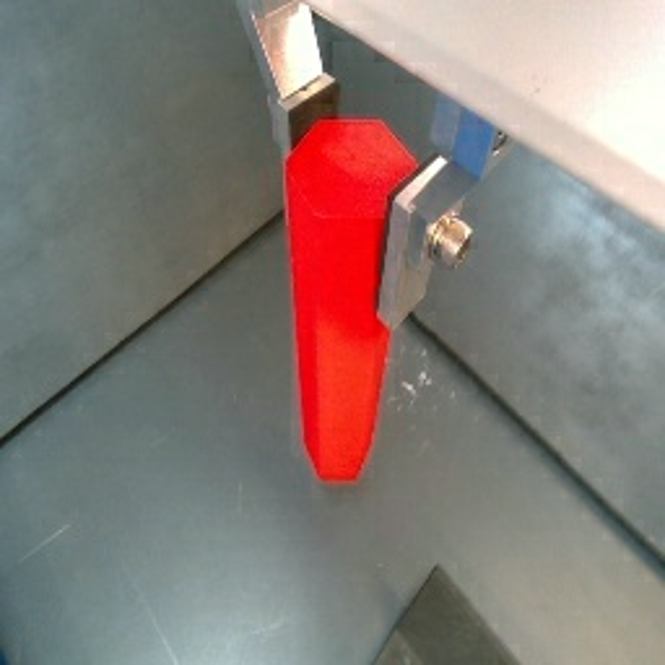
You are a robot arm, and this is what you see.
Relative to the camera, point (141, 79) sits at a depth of 12.3 inches.
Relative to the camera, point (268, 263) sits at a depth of 14.6 inches.
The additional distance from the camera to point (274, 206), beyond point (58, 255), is 3.9 inches.
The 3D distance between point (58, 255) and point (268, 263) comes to 6.4 inches.
